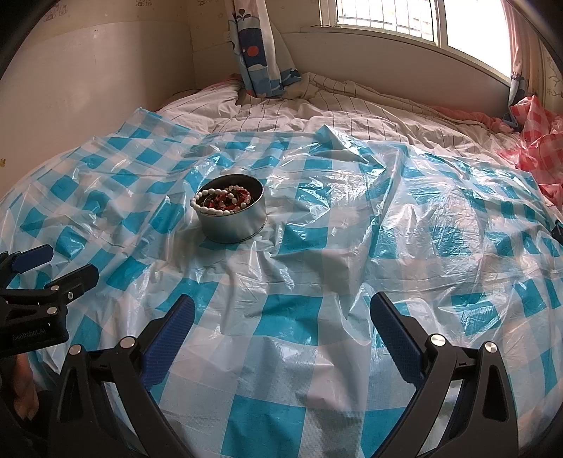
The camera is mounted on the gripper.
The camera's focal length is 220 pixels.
[request] What's the distance from my viewpoint to the point at column 440, row 168? Tell me briefly.
[reply] The depth is 15.6 inches.
[request] Is the point at column 199, row 82 nearer to the camera than the point at column 281, row 69, or the other way round? Tell me briefly.
[reply] Looks like the point at column 281, row 69.
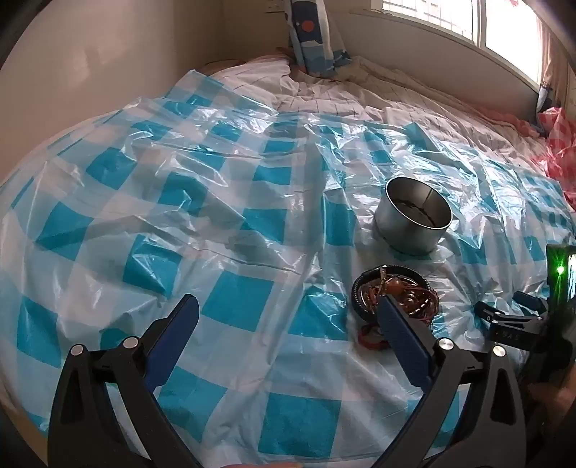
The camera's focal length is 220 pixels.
[request] What's the distance from my viewpoint to the point at column 261, row 230? Tell me briefly.
[reply] The depth is 10.3 inches.
[request] Is the point at column 368, row 118 nearer to the camera than the point at column 282, row 381, or the other way round? Tell me briefly.
[reply] Looks like the point at column 282, row 381.
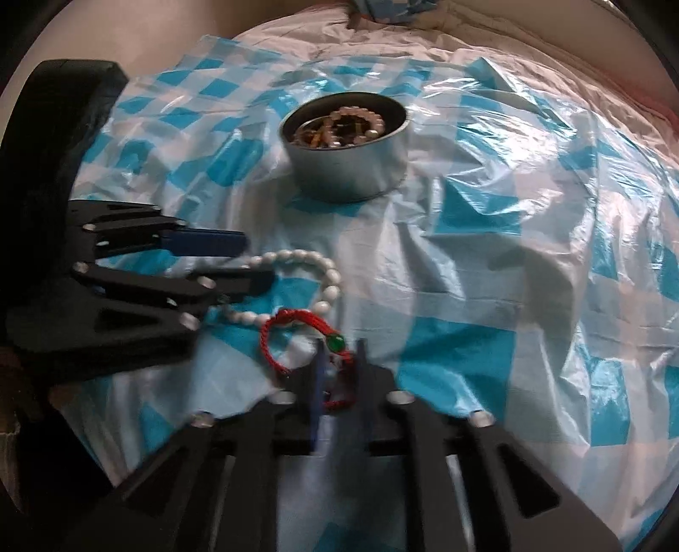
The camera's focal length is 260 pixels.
[request] What's the distance from my viewpoint to the point at column 530, row 294? Tell me briefly.
[reply] The depth is 4.3 inches.
[request] Is the point at column 514, row 229 nearer to the camera than the point at column 448, row 114, or the other way round? Tell me briefly.
[reply] Looks like the point at column 514, row 229.
